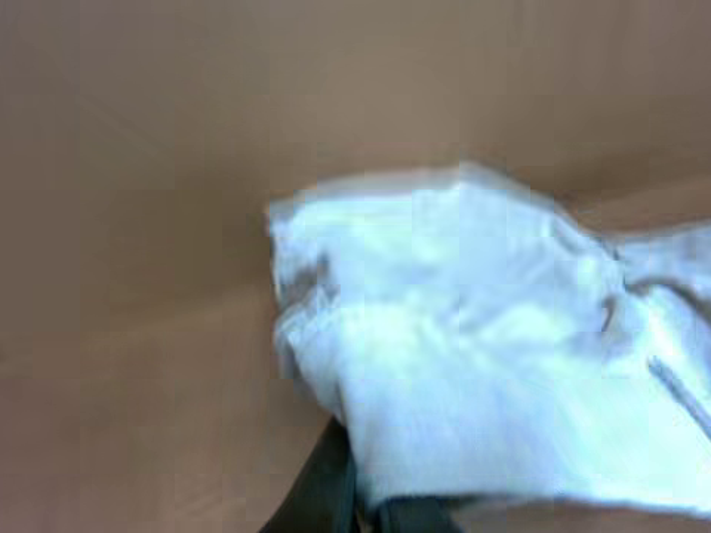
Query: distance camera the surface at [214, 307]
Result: 0.664 m.
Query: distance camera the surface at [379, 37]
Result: 0.426 m.
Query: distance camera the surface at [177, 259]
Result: 0.613 m.
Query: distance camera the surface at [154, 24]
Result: 0.375 m.
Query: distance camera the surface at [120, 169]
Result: 0.481 m.
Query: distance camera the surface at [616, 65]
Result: 0.514 m.
